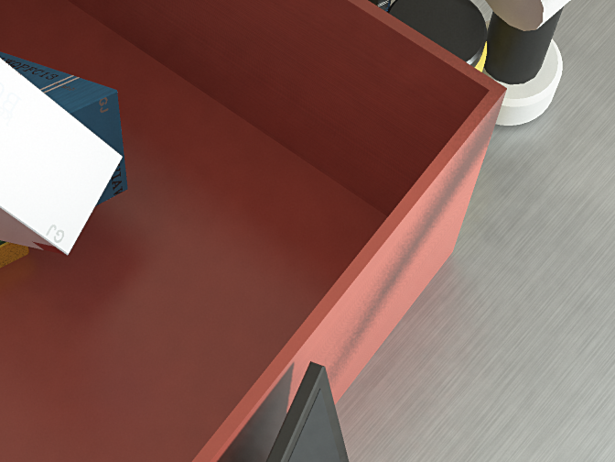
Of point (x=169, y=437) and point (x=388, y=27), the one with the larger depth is point (x=169, y=437).
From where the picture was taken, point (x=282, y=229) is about 91.4 centimeters away.
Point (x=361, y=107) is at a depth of 82.3 centimeters.
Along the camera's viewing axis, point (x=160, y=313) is 88.5 centimeters out.
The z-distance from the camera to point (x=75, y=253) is 90.1 centimeters.
